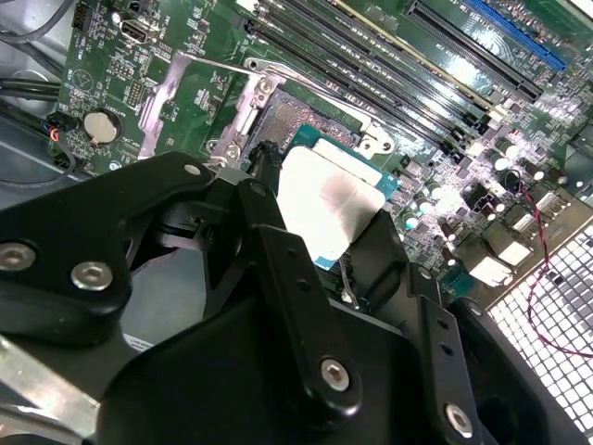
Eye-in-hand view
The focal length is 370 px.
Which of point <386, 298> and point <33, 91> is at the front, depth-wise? Between point <386, 298> and point <33, 91>, the one more in the foreground is point <386, 298>.
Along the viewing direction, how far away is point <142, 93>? From where the picture was taken, point <142, 93> is about 22.0 cm away.
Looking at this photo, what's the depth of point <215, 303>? Point <215, 303> appears at a camera distance of 10.1 cm.
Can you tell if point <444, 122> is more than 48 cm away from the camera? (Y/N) N
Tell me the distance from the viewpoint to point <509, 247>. Seen from the camera, point <509, 247> lies at a depth of 23.3 cm.
